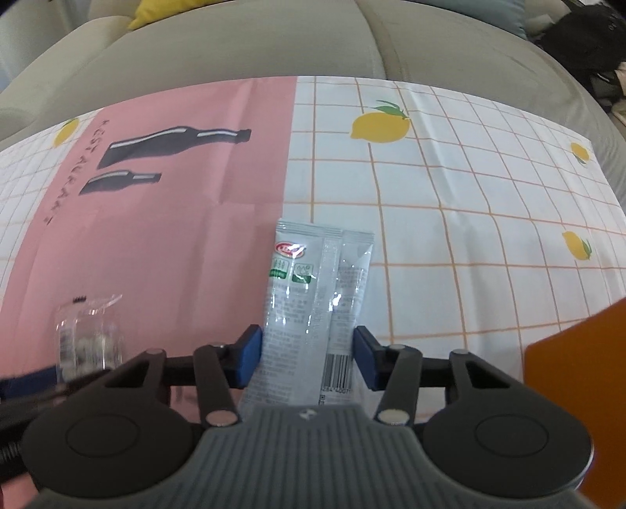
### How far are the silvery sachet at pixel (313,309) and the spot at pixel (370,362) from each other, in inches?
~2.0 inches.

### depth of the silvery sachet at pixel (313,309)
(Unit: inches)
~5.7 inches.

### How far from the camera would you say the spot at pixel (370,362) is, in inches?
~4.0 inches.

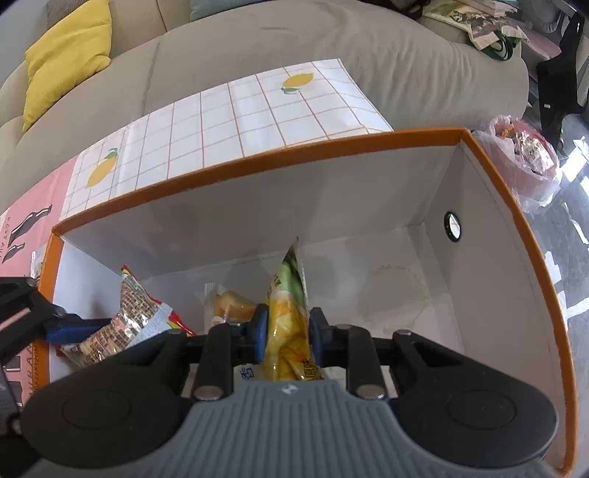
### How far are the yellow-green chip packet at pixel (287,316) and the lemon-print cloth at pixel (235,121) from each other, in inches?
~11.7 inches.

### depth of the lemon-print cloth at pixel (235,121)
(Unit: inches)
~13.2 inches.

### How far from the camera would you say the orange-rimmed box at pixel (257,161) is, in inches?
~5.5 inches.

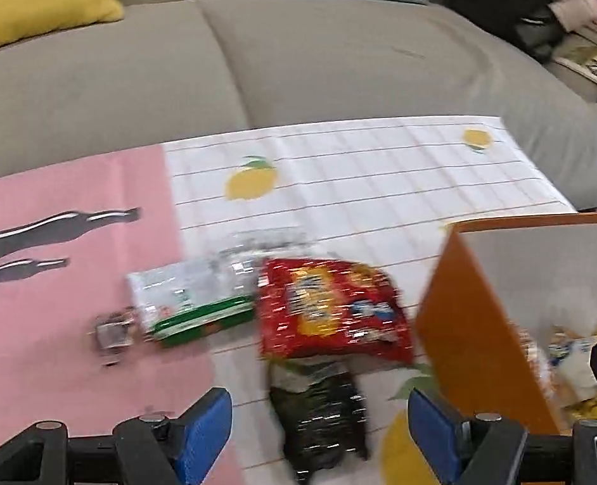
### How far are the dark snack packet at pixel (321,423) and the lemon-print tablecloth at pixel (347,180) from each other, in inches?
~11.8 inches.

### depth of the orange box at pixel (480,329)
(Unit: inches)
~11.2 inches.

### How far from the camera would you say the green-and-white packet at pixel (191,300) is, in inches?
~14.8 inches.

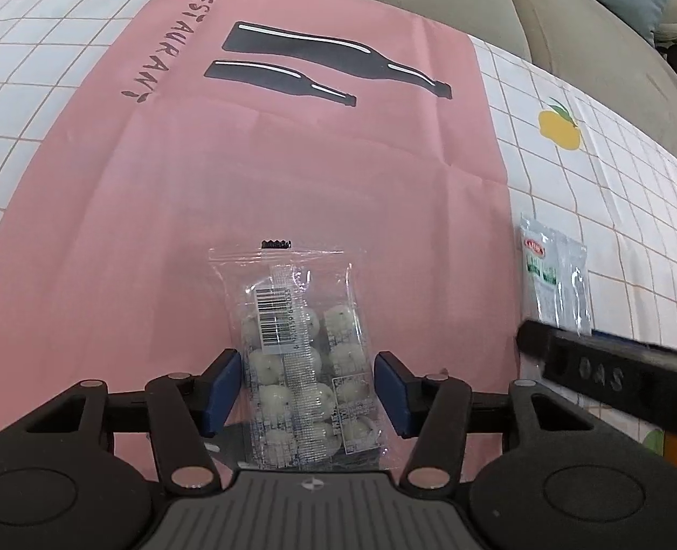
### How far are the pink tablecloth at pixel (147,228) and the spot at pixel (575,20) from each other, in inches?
~28.2 inches.

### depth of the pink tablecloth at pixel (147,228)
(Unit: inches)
~6.9 inches.

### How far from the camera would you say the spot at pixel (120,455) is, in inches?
~5.2 inches.

